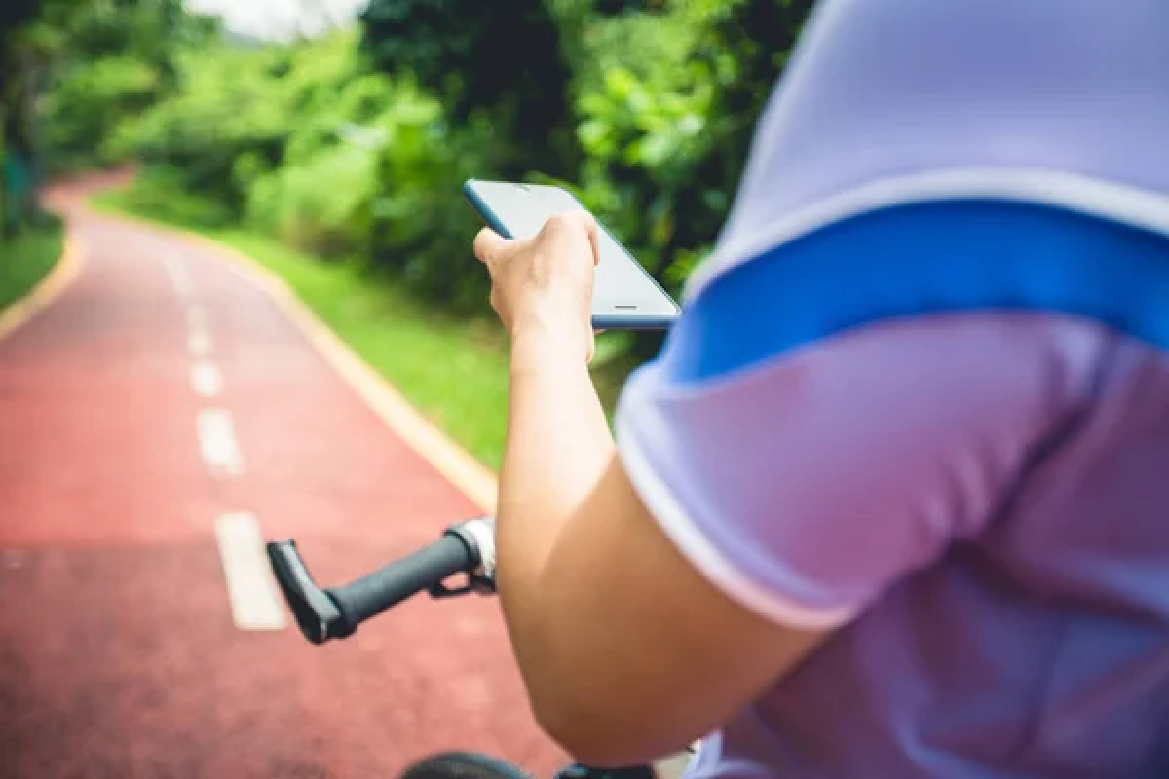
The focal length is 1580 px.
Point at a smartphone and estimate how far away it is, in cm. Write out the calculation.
Position in the image: (612, 265)
Edge pixels: (470, 180), (671, 324)
Apparent span = sqrt((671 - 470)^2 + (324 - 180)^2) = 247 px
Actual span: about 14.3 cm
Distance = focal length * actual span / apparent span = 1580 * 14.3 / 247 = 91.5 cm
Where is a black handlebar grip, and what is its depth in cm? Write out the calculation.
Position in the image: (404, 579)
Edge pixels: (339, 608), (472, 548)
Apparent span = sqrt((472 - 339)^2 + (608 - 548)^2) = 146 px
Actual span: about 9.6 cm
Distance = focal length * actual span / apparent span = 1580 * 9.6 / 146 = 103.9 cm
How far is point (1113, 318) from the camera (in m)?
0.596
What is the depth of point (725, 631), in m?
0.631
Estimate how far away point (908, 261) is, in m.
0.599
